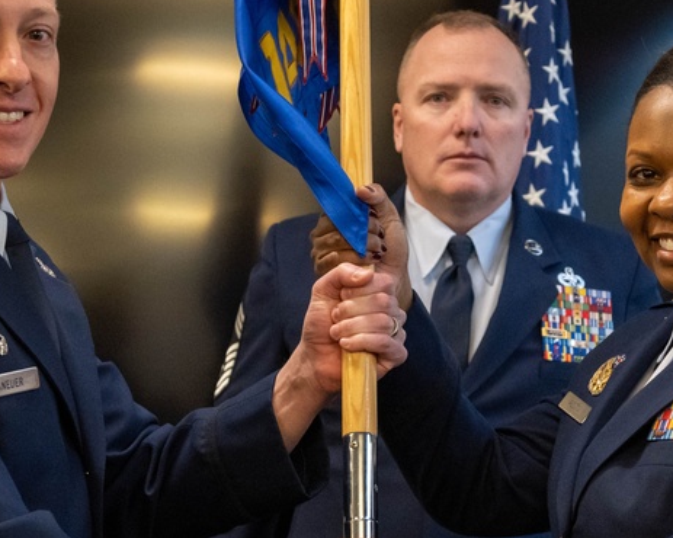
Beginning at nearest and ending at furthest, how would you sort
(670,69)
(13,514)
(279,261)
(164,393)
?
1. (13,514)
2. (670,69)
3. (279,261)
4. (164,393)

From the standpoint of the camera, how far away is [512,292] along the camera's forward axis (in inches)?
92.1

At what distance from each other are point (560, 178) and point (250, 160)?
685mm

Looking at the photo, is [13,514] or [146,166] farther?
[146,166]

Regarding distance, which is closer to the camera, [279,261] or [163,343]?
[279,261]

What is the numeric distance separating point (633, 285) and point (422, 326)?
74cm

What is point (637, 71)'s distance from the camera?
10.3ft

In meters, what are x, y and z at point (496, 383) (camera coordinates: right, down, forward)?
(0.26, 0.19, 2.29)

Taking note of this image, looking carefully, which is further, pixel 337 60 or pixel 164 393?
pixel 164 393

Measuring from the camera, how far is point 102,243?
306cm

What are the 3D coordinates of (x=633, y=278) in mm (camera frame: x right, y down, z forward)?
(532, 17, 2499)

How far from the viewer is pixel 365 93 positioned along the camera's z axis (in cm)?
175

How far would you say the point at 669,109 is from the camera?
5.31 ft

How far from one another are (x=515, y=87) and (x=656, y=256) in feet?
2.89

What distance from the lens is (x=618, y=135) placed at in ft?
10.3

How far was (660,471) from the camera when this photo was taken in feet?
4.96

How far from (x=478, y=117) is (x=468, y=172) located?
0.10 metres

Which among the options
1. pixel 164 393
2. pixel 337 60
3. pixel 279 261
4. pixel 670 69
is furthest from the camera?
pixel 164 393

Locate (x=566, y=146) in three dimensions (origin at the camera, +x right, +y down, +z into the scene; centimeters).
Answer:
(48, -26, 295)

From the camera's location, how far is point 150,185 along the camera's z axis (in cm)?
307

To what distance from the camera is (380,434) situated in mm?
2009

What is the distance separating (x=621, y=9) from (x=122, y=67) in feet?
3.70

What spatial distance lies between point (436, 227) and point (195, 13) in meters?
0.97
